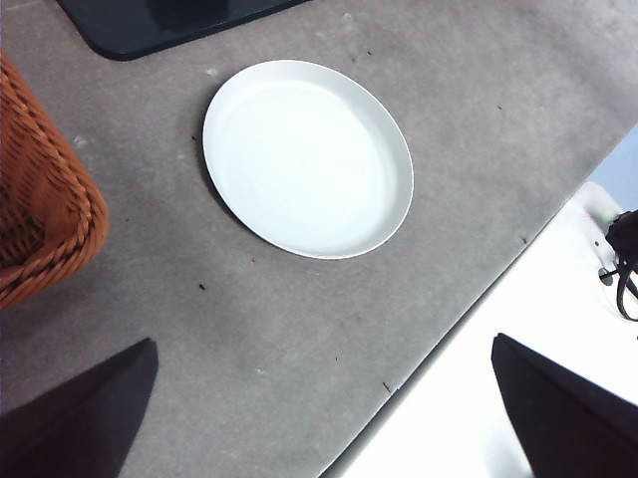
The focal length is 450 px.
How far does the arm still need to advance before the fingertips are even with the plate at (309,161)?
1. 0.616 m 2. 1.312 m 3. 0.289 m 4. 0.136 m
3
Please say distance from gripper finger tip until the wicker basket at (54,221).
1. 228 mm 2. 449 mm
1
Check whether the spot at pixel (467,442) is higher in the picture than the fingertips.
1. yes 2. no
2
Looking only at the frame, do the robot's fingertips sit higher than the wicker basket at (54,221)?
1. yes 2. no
2
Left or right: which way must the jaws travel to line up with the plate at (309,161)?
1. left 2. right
1
